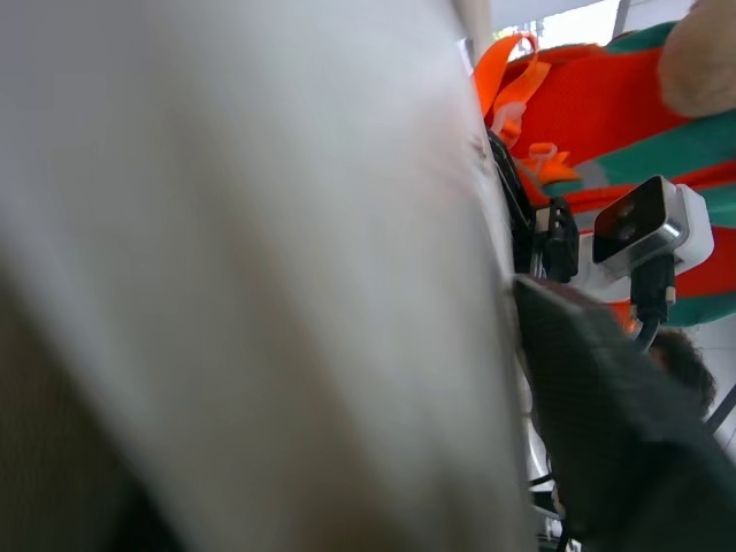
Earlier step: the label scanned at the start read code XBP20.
Which object, pixel (276,102) or pixel (598,276), has more distance to the camera? Answer: Probably pixel (598,276).
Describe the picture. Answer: A large, blurry pale surface fills much of the view, with striped fabric, an orange strap and a small black-and-silver device on the right.
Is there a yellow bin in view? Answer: No, there is no yellow bin in view.
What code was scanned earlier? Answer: The code scanned earlier was XBP20.
Need depth of the point seen at (231,231) from the camera. In centimeters, please. Answer: Roughly 7.3 centimetres from the viewpoint.
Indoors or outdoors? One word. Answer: Indoors
Of pixel (130,242) and pixel (658,269), which sits deeper in the scene? Answer: Pixel (658,269) is the farther one.
